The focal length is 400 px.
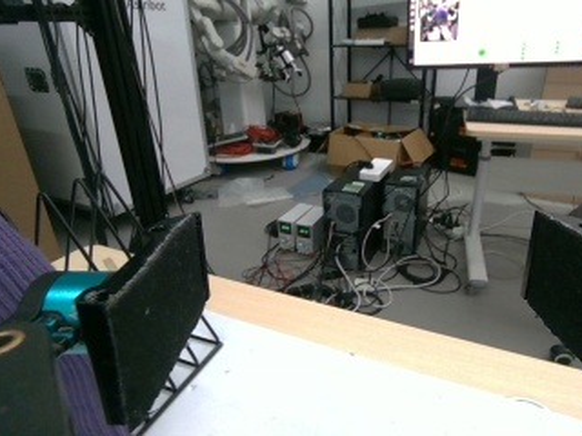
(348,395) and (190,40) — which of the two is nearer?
(348,395)

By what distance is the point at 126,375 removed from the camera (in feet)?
0.227

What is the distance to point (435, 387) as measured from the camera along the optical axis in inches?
13.25

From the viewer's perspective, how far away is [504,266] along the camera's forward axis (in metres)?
1.638

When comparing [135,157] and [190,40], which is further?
[190,40]

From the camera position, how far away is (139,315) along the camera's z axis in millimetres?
73

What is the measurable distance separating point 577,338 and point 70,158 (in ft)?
7.527

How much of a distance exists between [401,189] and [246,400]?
1.394m

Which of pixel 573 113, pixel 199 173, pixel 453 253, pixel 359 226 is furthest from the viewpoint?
pixel 199 173

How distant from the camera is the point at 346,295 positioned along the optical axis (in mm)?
1503

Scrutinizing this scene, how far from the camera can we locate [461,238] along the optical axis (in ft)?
6.052

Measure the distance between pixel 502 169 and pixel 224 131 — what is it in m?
2.075

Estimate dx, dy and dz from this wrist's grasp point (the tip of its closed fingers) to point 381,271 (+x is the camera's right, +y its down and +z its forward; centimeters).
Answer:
(36.5, 22.1, 154.3)

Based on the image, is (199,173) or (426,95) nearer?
(199,173)

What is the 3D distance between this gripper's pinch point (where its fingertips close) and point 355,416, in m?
0.264

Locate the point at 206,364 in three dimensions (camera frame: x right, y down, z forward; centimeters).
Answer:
(-8.0, 14.0, 38.7)

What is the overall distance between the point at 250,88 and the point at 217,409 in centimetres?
289.3

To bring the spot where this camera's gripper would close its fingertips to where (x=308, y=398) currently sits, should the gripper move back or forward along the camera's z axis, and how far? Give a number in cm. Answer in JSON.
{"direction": "forward", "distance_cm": 22.9}

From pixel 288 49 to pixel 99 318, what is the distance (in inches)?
120.21

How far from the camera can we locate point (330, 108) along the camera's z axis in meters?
3.109

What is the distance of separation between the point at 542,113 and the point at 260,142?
197.0 cm

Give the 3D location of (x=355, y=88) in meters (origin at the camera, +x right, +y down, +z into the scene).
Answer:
(0.487, -0.975, 2.929)

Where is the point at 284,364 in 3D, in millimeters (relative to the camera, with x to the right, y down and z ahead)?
(-5, 140, 380)

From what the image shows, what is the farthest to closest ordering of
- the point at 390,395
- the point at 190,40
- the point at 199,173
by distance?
1. the point at 199,173
2. the point at 190,40
3. the point at 390,395

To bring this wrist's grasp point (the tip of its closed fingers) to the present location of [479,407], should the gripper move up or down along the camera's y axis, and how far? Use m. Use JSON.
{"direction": "down", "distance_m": 0.152}

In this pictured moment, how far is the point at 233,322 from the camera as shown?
0.440 metres

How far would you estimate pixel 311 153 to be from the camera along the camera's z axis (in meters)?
3.273
